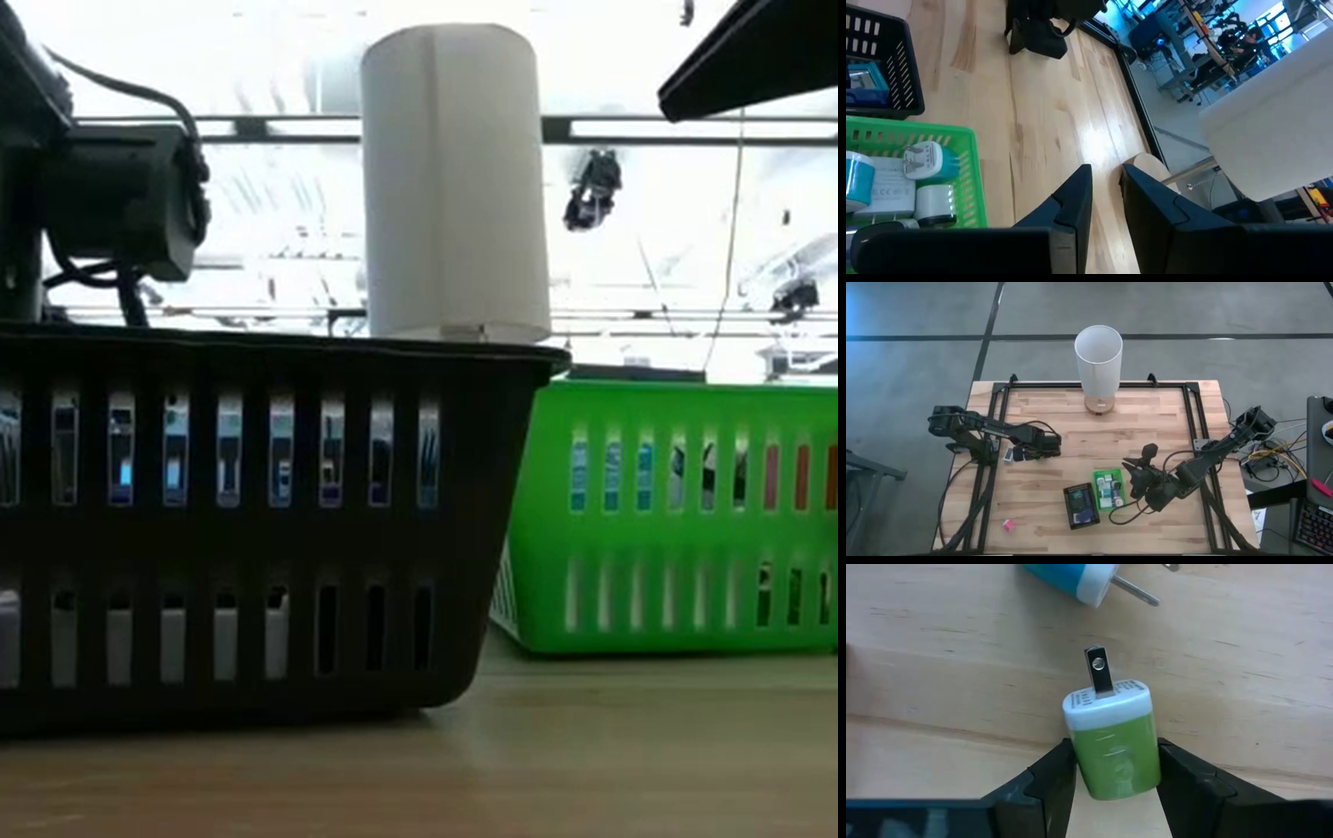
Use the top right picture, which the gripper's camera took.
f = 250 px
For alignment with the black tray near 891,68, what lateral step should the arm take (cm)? left by 21.0 centimetres
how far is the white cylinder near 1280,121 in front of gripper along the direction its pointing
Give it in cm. about 17.5 centimetres
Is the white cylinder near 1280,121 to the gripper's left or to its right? right
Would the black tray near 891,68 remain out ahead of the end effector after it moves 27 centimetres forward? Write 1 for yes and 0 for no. 0
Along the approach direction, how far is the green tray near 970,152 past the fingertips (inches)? about 4.4 inches
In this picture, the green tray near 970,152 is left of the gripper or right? left
